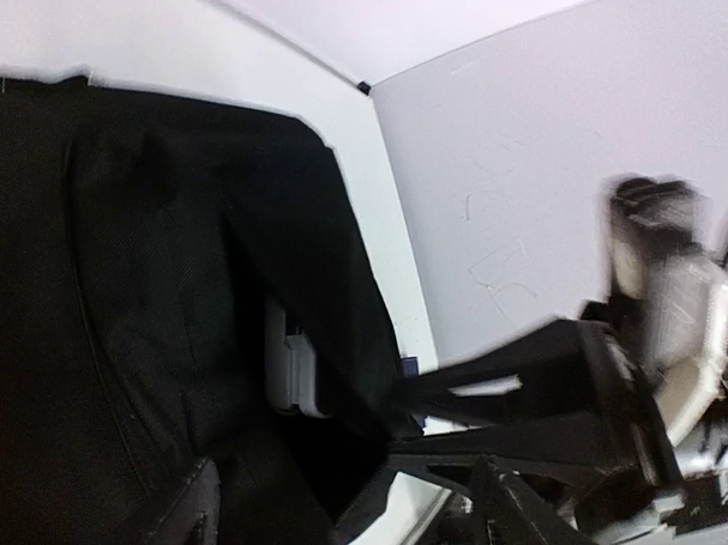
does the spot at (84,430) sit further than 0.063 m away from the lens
yes

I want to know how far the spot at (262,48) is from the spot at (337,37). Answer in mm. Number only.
178

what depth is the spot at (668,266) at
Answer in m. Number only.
0.081

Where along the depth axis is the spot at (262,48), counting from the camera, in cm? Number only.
46.9

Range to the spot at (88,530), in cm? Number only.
11.0

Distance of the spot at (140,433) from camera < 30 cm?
yes

